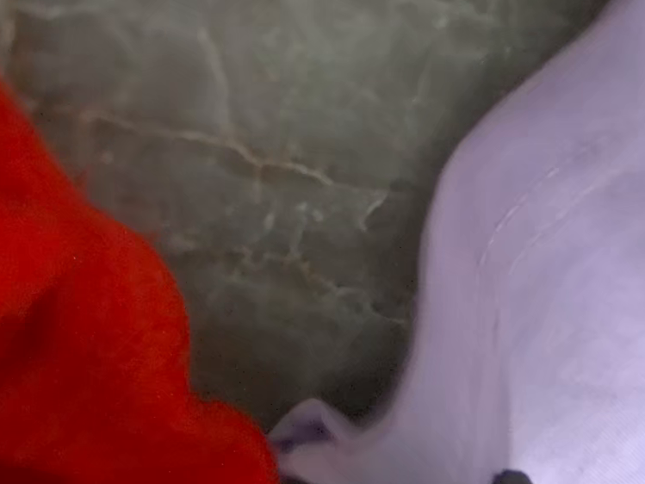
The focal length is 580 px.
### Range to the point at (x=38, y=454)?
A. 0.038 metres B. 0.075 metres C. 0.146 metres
B

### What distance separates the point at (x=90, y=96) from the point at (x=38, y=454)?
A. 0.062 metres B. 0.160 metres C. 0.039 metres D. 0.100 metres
C

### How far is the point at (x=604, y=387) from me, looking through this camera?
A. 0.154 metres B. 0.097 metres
B

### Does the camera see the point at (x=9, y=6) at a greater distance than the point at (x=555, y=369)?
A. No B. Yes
A

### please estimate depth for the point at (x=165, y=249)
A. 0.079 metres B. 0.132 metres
A

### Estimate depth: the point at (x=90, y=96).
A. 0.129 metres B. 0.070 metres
B

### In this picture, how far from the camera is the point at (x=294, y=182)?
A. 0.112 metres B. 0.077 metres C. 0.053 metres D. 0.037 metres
B

